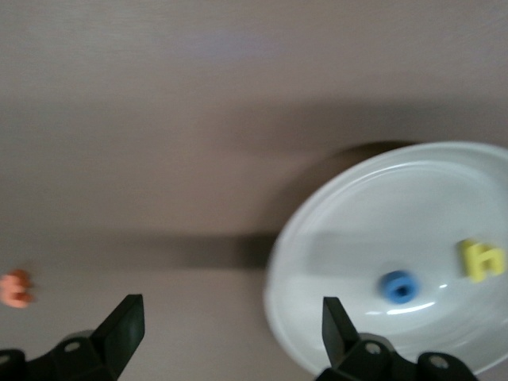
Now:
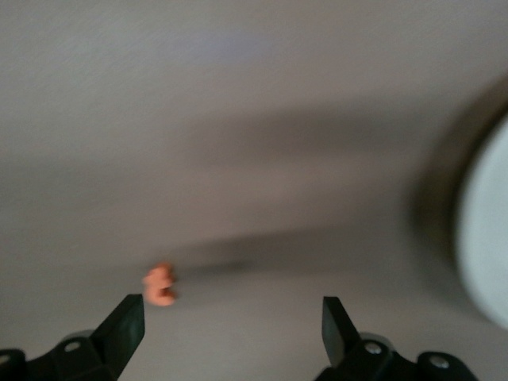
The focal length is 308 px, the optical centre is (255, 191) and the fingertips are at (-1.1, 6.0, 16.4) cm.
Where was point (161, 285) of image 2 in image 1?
[13, 290]
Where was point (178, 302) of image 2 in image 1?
[34, 305]
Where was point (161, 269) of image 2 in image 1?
[12, 276]
